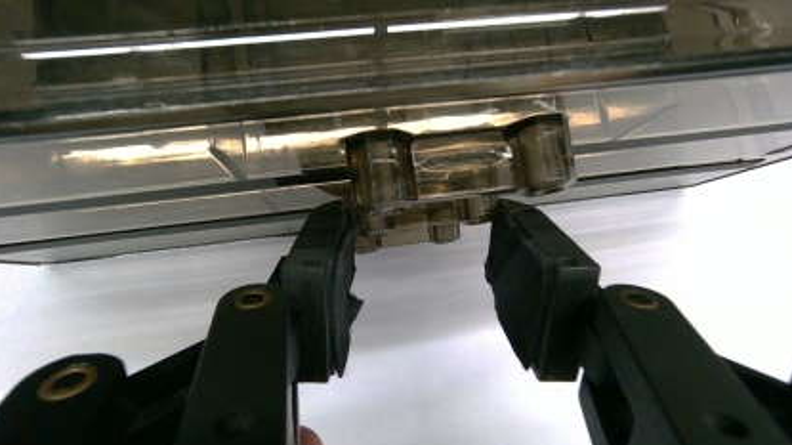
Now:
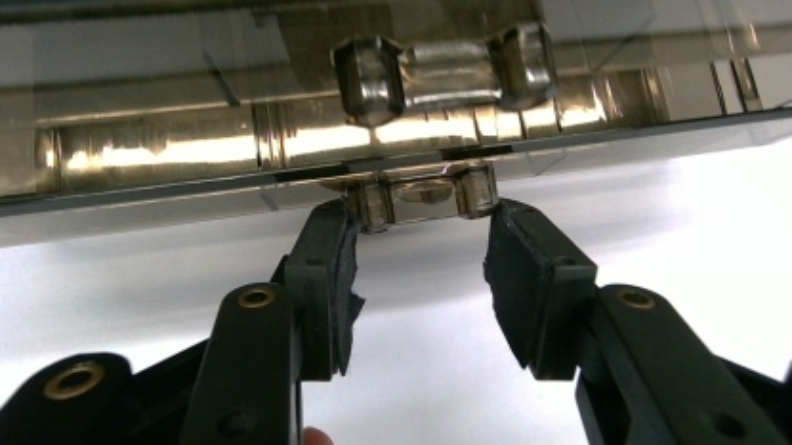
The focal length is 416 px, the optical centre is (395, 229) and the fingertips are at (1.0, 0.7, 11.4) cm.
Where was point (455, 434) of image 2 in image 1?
[453, 439]
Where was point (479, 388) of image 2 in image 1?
[479, 394]
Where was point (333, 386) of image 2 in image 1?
[331, 391]
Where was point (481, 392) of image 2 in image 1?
[481, 397]
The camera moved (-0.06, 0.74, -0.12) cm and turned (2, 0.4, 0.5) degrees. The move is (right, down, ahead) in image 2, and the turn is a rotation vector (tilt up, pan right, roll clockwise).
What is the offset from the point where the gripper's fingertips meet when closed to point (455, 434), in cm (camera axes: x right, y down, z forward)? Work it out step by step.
Same point in image 1: (453, 439)
Lens distortion: small
Without the rotation = (453, 439) rotated by (-2, -0.4, -0.5) degrees = (453, 457)
Parallax in y = 457 − 434 = 23 px
Pixels from centre = 457 − 229 = 228 px
Depth = (focal length × move down − pixels from centre × move ahead) ÷ parallax = (416 × 0.74 − 228 × (-0.12)) ÷ 23 = (307.84 − (-27.36)) ÷ 23 = 335.2 ÷ 23 = 14.6 cm
Right of the camera = (x − centre x) × depth ÷ focal length = (455 − 395) × 14.6 ÷ 416 = 2.1 cm
Down from the camera = (y − centre y) × depth ÷ focal length = (434 − 229) × 14.6 ÷ 416 = 7.2 cm
From the fingertips = (right, down, depth) − fingertips = (2.1, 7.2, 14.6) − (1.0, 0.7, 11.4) = (1.1, 6.5, 3.2) cm
Would closing now pinch that exact spot? no
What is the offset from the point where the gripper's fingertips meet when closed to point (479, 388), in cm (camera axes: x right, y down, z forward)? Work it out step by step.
Same point in image 1: (479, 394)
Lens distortion: small
Without the rotation = (479, 394) rotated by (-2, -0.4, -0.5) degrees = (479, 410)
Parallax in y = 410 − 388 = 22 px
Pixels from centre = 410 − 229 = 181 px
Depth = (focal length × move down − pixels from centre × move ahead) ÷ parallax = (416 × 0.74 − 181 × (-0.12)) ÷ 22 = (307.84 − (-21.72)) ÷ 22 = 329.56 ÷ 22 = 15.0 cm
Right of the camera = (x − centre x) × depth ÷ focal length = (479 − 395) × 15.0 ÷ 416 = 3.0 cm
Down from the camera = (y − centre y) × depth ÷ focal length = (388 − 229) × 15.0 ÷ 416 = 5.7 cm
From the fingertips = (right, down, depth) − fingertips = (3.0, 5.7, 15.0) − (1.0, 0.7, 11.4) = (2.0, 5.0, 3.6) cm
Would closing now pinch that exact spot? no
